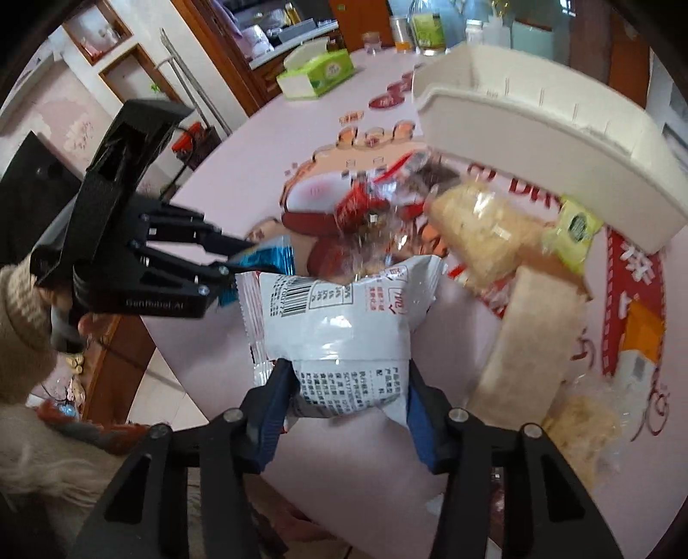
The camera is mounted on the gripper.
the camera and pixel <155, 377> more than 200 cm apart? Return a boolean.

false

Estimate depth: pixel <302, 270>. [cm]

23.0

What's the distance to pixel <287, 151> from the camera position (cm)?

32.6

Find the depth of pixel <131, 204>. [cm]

13.7

